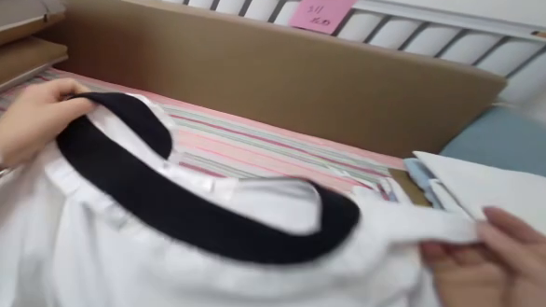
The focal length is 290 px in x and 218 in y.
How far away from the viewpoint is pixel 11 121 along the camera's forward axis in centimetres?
17.0

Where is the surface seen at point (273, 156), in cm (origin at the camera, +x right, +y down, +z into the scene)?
(0.1, 1.0, 82.4)

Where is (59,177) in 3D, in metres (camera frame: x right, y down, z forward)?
(-0.160, 0.035, 0.205)

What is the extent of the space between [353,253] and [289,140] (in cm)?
70.0

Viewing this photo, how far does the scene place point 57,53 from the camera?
0.67m

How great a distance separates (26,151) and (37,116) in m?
0.04

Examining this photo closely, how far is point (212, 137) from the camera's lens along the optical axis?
76.8 cm

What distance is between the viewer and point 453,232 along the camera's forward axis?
0.990 feet

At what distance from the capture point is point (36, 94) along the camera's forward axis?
18.5 centimetres

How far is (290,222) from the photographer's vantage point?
0.27 m

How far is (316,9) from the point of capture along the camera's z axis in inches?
36.29

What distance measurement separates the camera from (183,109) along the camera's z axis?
0.88 meters

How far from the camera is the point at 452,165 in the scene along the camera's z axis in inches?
27.67

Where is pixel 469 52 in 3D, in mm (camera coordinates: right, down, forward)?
(544, -410, 1126)
